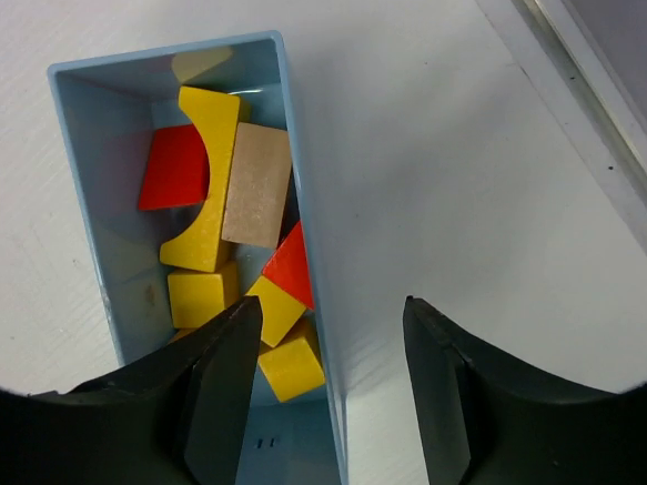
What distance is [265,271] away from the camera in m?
0.186

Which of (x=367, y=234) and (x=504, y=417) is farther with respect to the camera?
(x=367, y=234)

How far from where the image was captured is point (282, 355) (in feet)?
0.639

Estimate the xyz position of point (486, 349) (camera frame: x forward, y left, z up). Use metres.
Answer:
(0.094, -0.036, -0.023)

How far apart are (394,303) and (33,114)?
7.84 inches

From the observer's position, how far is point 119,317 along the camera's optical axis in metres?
0.159

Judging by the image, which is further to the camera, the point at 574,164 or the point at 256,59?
the point at 574,164

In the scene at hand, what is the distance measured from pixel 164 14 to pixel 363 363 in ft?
0.638

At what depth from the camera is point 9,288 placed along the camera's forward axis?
22.7 centimetres

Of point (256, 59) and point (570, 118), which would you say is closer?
point (256, 59)

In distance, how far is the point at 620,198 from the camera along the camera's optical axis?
0.211 m

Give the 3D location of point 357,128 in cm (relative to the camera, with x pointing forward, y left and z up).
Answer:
(20.7, -1.6, 5.4)

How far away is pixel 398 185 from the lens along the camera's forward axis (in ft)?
0.693

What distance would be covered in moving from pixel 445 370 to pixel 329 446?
0.113 m

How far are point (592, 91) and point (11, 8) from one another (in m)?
0.277

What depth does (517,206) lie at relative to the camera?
211 millimetres

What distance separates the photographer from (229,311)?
126 millimetres

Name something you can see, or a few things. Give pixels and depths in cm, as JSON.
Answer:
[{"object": "yellow arch", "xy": [218, 187], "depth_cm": 18.5}, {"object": "tan cuboid", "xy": [258, 183], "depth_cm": 18.4}, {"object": "metal rail", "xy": [600, 127], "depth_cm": 20.9}, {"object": "red wedge", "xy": [295, 268], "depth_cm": 18.8}]
